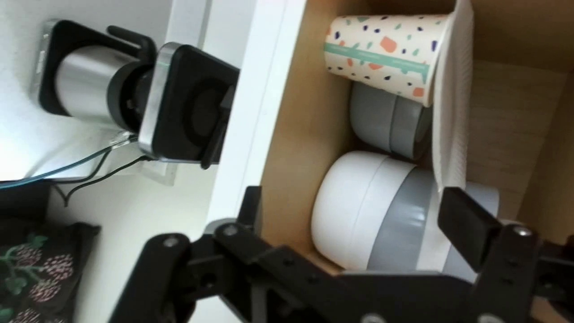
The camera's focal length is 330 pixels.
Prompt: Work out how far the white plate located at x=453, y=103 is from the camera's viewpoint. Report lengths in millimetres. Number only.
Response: 321

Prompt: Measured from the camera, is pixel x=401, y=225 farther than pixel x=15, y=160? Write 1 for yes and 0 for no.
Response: 0

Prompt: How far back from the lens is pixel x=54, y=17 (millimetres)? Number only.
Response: 594

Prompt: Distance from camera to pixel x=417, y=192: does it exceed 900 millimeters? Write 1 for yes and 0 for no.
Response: 0

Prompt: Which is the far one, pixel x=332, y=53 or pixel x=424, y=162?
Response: pixel x=424, y=162

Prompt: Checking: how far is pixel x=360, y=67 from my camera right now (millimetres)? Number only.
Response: 327

